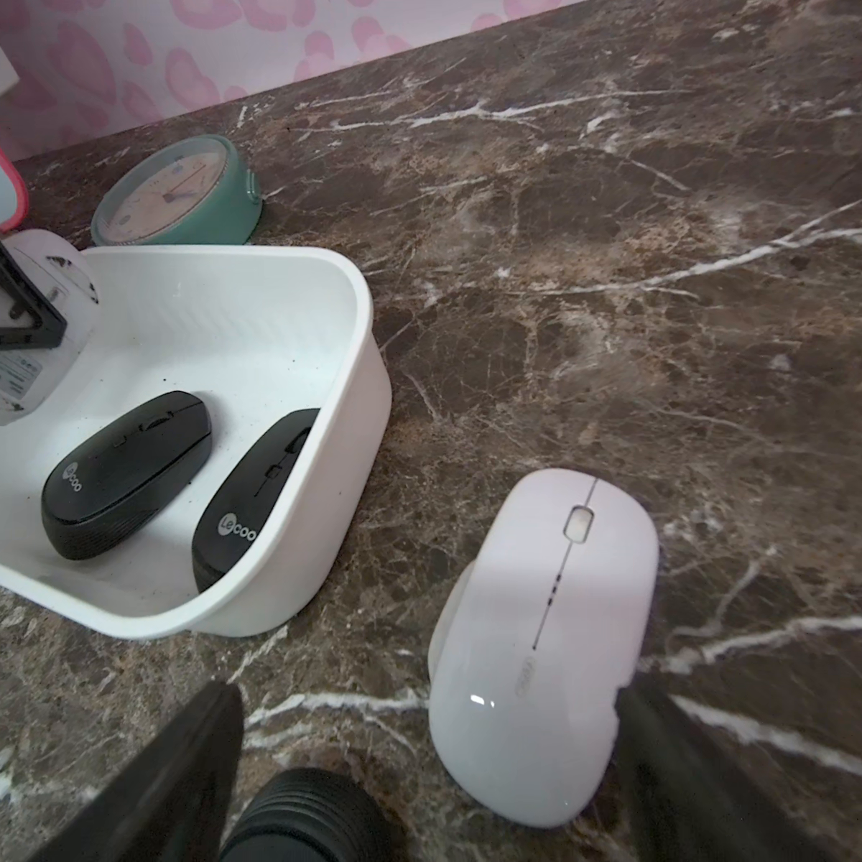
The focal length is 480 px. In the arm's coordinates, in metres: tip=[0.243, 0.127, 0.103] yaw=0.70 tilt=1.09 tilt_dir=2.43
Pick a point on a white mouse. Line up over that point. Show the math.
White mouse: at (534, 651)
Going straight down, the gripper lands at: (484, 738)
Error right in the image: about 0.018 m
Error up in the image: about 0.021 m
Image right, in the arm's axes = (cos(yaw), sin(yaw)) = (cos(0.70), sin(0.70)) = (0.765, 0.644)
Image up, in the arm's axes = (-sin(yaw), cos(yaw)) = (-0.644, 0.765)
Move = error right * image right + error up * image up = 0.018 * (0.765, 0.644) + 0.021 * (-0.644, 0.765) = (0.000, 0.028) m
Goal = tip + move = (0.243, 0.127) + (0.000, 0.028) = (0.243, 0.155) m
Length of the move = sqrt(0.000^2 + 0.028^2) = 0.028 m
Already lined up (within 0.02 m)? 0.028 >= 0.02, so no
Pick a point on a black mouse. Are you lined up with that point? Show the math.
Black mouse: at (131, 468)
Going straight down, the gripper lands at: (484, 738)
Error right in the image: about -0.170 m
Error up in the image: about 0.110 m
Image right, in the arm's axes = (cos(yaw), sin(yaw)) = (cos(0.70), sin(0.70)) = (0.765, 0.644)
Image up, in the arm's axes = (-sin(yaw), cos(yaw)) = (-0.644, 0.765)
Move = error right * image right + error up * image up = -0.170 * (0.765, 0.644) + 0.110 * (-0.644, 0.765) = (-0.201, -0.025) m
Goal = tip + move = (0.243, 0.127) + (-0.201, -0.025) = (0.042, 0.102) m
Length of the move = sqrt((-0.201)^2 + (-0.025)^2) = 0.203 m
Lined up (within 0.02 m)? 0.203 >= 0.02, so no
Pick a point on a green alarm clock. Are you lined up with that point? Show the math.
Green alarm clock: at (189, 199)
Going straight down, the gripper lands at: (484, 738)
Error right in the image: about -0.193 m
Error up in the image: about 0.319 m
Image right, in the arm's axes = (cos(yaw), sin(yaw)) = (cos(0.70), sin(0.70)) = (0.765, 0.644)
Image up, in the arm's axes = (-sin(yaw), cos(yaw)) = (-0.644, 0.765)
Move = error right * image right + error up * image up = -0.193 * (0.765, 0.644) + 0.319 * (-0.644, 0.765) = (-0.353, 0.120) m
Goal = tip + move = (0.243, 0.127) + (-0.353, 0.120) = (-0.110, 0.247) m
Length of the move = sqrt((-0.353)^2 + 0.120^2) = 0.373 m
Lined up (within 0.02 m)? 0.373 >= 0.02, so no
